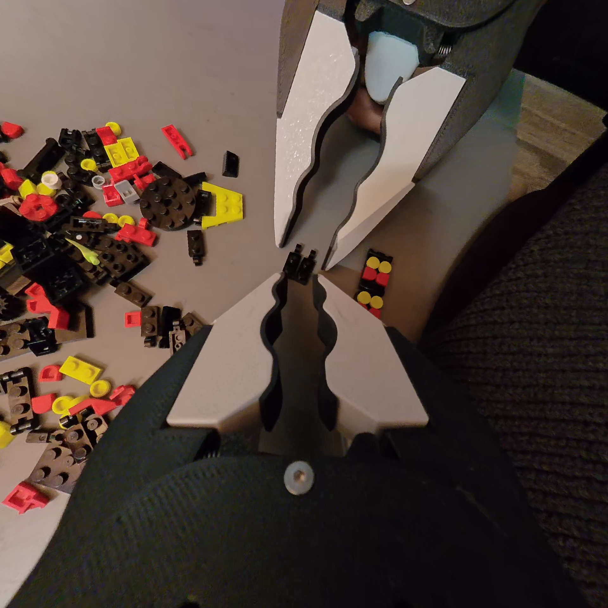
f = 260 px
Q1. Check if point 496,173 is closer to camera than point 180,299. Yes or no?
A1. No.

Q2. Check if point 232,416 is closer to camera than point 167,161. Yes or no?
A2. Yes.

Q3. Check if point 370,475 is closer to camera than point 24,35. Yes or no?
A3. Yes.

Q4. Estimate how far from the lens point 113,3 is. A rough figure will do. Tell me briefly.
A4. Looking through the camera, point 113,3 is about 0.18 m away.

Q5. How far is it from point 496,173 over to point 232,416? A rough figure will do. Tell me briefly.
A5. Measured in 3D, the distance from point 496,173 to point 232,416 is 0.27 m.

Q6. Now find how far point 180,299 is from point 113,3. A rough figure will do. Tell me briefly.
A6. The vector from point 113,3 to point 180,299 has a length of 0.23 m.

